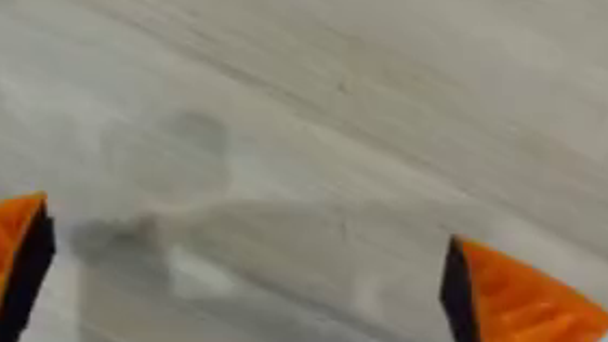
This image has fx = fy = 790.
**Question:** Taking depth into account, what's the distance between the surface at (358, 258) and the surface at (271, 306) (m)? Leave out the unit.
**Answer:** 0.051

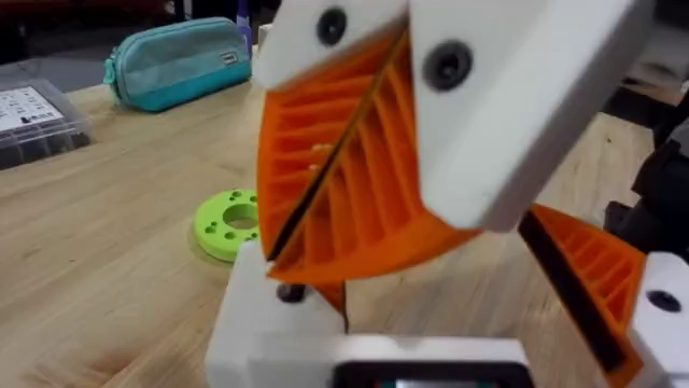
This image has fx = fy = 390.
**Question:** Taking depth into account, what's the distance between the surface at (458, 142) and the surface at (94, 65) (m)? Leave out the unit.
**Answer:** 1.670

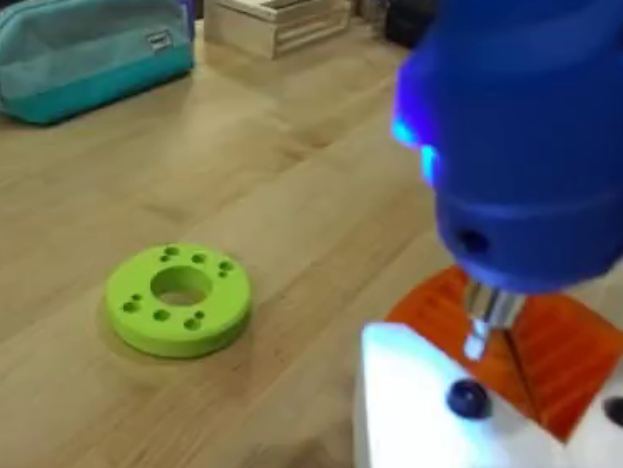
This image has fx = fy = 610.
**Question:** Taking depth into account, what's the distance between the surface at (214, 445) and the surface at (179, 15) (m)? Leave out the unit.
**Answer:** 0.517

